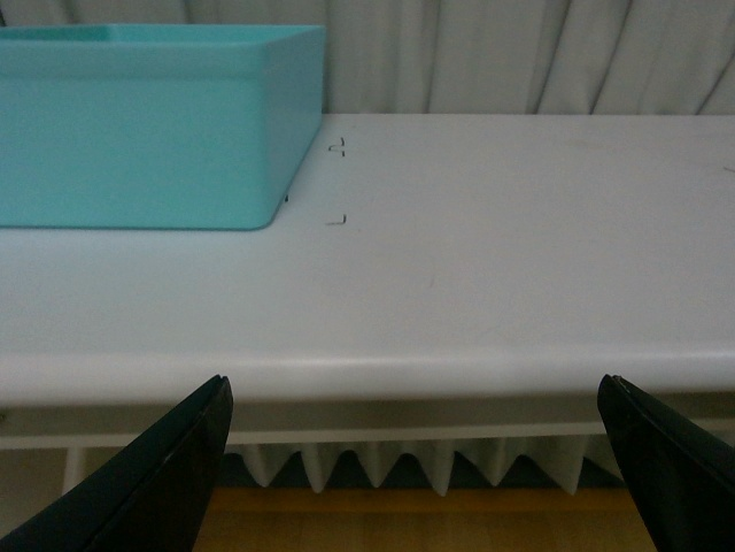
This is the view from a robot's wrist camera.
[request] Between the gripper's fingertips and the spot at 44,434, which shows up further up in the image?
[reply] the gripper's fingertips
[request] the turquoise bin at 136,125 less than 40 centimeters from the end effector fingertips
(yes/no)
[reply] yes
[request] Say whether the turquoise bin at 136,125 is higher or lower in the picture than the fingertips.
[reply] higher
